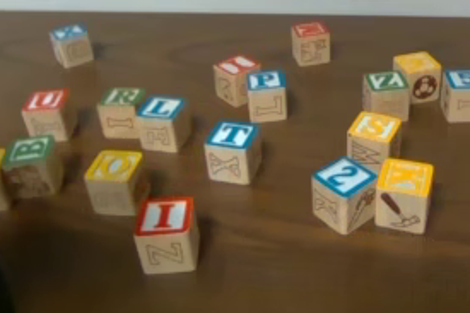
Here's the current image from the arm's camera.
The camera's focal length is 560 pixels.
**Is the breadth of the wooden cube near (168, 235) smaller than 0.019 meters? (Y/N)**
N

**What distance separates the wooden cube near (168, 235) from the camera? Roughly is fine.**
30 centimeters

